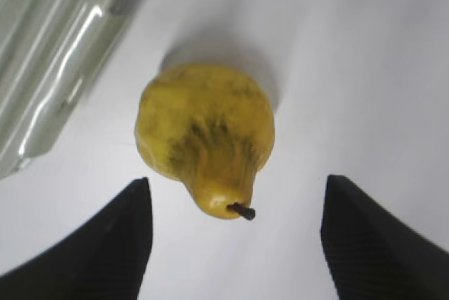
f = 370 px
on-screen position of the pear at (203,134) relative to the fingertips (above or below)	above
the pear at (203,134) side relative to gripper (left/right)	left
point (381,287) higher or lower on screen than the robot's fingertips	lower
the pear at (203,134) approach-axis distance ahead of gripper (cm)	5.7
